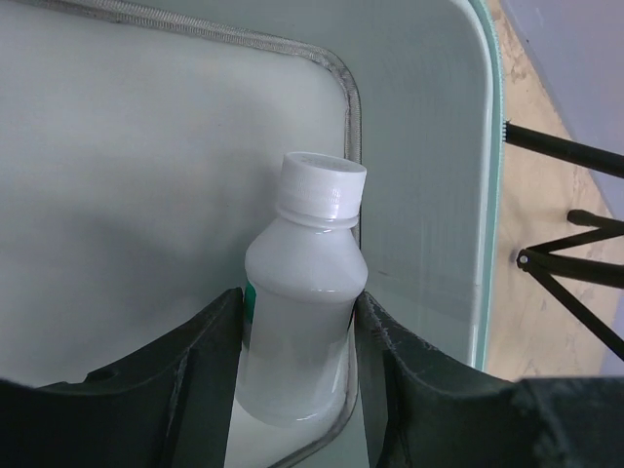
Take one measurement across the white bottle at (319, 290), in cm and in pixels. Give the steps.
Actual size ≈ 3.8 cm
Opposite edges: (247, 286), (359, 293)
Size in pixels = sqrt((359 - 247)^2 + (293 - 286)^2) = 112 px
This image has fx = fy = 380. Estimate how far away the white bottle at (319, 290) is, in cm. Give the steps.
Distance = focal length * actual size / size in pixels = 380 * 3.8 / 112 = 12.9 cm
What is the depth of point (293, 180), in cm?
12.1
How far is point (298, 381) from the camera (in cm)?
13.5
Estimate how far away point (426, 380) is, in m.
0.07
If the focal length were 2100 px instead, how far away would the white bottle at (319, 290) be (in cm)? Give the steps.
Distance = focal length * actual size / size in pixels = 2100 * 3.8 / 112 = 71.2 cm
